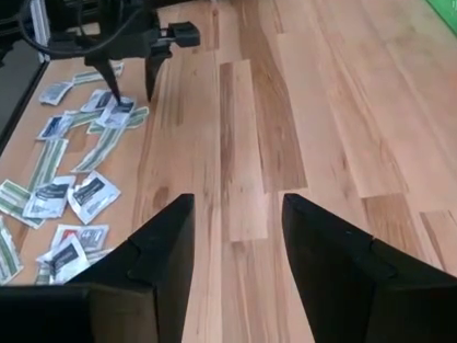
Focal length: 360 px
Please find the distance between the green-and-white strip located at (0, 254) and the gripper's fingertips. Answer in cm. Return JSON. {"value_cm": 36.9}
